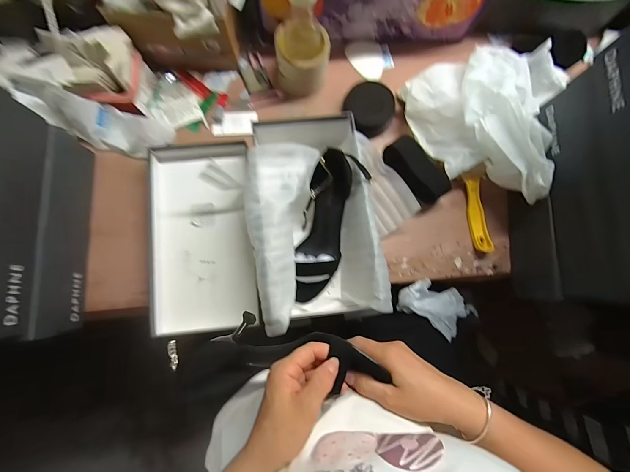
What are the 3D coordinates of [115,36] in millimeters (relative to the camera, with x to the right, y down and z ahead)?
(-299, -300, 448)

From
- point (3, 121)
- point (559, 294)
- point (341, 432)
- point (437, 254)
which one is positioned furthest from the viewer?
point (437, 254)

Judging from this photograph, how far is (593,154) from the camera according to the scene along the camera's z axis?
14.68 inches

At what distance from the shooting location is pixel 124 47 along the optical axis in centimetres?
45.5

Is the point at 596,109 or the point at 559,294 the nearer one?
the point at 596,109

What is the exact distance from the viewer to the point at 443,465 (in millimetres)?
227

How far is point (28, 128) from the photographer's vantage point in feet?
1.28

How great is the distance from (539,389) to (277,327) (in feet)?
3.11

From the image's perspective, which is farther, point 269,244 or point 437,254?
point 437,254

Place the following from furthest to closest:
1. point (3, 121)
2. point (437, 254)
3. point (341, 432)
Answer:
point (437, 254), point (3, 121), point (341, 432)

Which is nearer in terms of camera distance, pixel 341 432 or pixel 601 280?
pixel 341 432

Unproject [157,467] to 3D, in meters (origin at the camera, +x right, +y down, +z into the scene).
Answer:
(-0.553, 0.813, 1.043)

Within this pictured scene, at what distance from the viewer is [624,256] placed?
1.083ft

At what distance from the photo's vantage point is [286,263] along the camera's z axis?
0.41 m

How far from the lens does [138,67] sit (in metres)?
0.49

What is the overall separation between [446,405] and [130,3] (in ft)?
2.25

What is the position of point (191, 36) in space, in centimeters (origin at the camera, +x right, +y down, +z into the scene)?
(-18.7, -30.4, 45.2)

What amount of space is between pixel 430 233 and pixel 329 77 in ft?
1.10

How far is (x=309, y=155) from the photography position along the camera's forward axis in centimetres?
43.8

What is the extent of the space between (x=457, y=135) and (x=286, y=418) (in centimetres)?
47.2

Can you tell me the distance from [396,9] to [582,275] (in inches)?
19.38

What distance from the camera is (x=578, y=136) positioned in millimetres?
392

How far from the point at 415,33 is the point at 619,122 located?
1.200 ft
